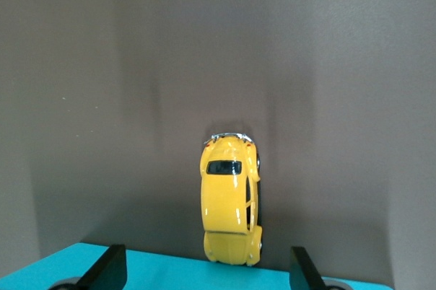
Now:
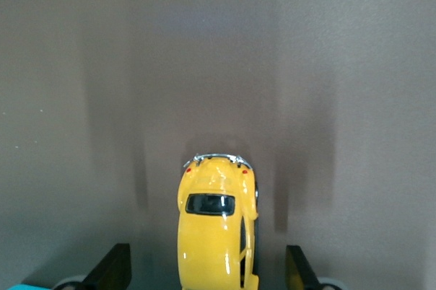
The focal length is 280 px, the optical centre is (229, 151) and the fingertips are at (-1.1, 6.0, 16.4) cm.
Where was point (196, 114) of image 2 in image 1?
[211, 103]
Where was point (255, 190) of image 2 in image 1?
[257, 159]
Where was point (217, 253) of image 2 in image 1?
[229, 202]
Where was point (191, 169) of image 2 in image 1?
[210, 145]
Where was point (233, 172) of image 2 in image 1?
[240, 146]
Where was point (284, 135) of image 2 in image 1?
[277, 118]
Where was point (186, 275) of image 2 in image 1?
[207, 219]
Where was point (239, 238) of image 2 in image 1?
[245, 191]
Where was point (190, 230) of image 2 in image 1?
[209, 186]
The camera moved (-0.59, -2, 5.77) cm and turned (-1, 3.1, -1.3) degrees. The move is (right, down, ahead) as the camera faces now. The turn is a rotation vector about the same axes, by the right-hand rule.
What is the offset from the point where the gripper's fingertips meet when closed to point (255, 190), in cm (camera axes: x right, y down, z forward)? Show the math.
In image 1: (257, 159)
Lens distortion: small
Corrected for the turn = (257, 159) rotated by (1, -3.1, 1.3) degrees = (242, 155)
Shift in y = 155 − 190 = -35 px
Pixels from centre = 155 − 151 = 4 px
Depth = (focal length × move down − pixels from centre × move ahead) / shift = (280 × (-2) − 4 × 5.77) / (-35) = (-560 − 23.08) / (-35) = -583.08 / (-35) = 16.7 cm
Right of the camera = (x − centre x) × depth / focal length = (255 − 229) × 16.7 / 280 = 1.6 cm
Down from the camera = (y − centre y) × depth / focal length = (190 − 151) × 16.7 / 280 = 2.3 cm
From the fingertips = (right, down, depth) − fingertips = (1.6, 2.3, 16.7) − (-1.1, 6.0, 16.4) = (2.7, -3.7, 0.3) cm
Would the fingertips close on that exact spot? no
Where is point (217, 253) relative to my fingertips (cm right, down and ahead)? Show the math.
In image 1: (229, 202)
Lens distortion: small
Corrected for the turn = (229, 202) rotated by (1, -3.1, 1.3) degrees = (213, 197)
Shift in y = 197 − 253 = -56 px
Pixels from centre = 197 − 151 = 46 px
Depth = (focal length × move down − pixels from centre × move ahead) / shift = (280 × (-2) − 46 × 5.77) / (-56) = (-560 − 265.42) / (-56) = -825.42 / (-56) = 14.7 cm
Right of the camera = (x − centre x) × depth / focal length = (217 − 229) × 14.7 / 280 = -0.6 cm
Down from the camera = (y − centre y) × depth / focal length = (253 − 151) × 14.7 / 280 = 5.4 cm
From the fingertips = (right, down, depth) − fingertips = (-0.6, 5.4, 14.7) − (-1.1, 6.0, 16.4) = (0.5, -0.6, -1.7) cm
Would the fingertips close on that exact spot? yes
